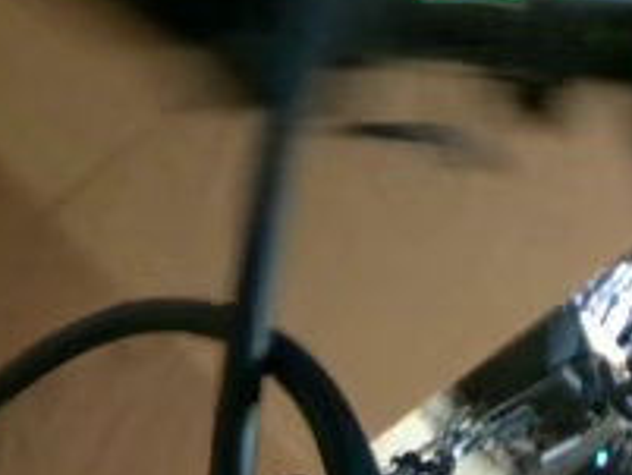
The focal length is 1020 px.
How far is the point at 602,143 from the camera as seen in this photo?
957mm

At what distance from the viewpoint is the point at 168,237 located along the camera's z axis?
1036 mm

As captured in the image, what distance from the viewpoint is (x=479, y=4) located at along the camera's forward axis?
0.796ft

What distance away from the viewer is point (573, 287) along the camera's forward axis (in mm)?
1022

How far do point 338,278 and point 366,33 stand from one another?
0.79 meters

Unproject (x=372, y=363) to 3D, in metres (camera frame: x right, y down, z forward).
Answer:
(0.060, 0.128, 1.065)

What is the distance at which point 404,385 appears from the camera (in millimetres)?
1074

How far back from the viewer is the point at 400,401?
3.545ft

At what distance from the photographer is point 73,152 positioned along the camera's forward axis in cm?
100.5

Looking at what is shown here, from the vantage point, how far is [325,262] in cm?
102.2

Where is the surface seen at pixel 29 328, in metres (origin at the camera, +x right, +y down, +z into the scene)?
(-0.245, 0.077, 0.901)

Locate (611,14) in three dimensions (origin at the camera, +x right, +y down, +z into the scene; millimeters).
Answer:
(76, -57, 255)

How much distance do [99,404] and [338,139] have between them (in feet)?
1.06

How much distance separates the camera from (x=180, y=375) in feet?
3.47
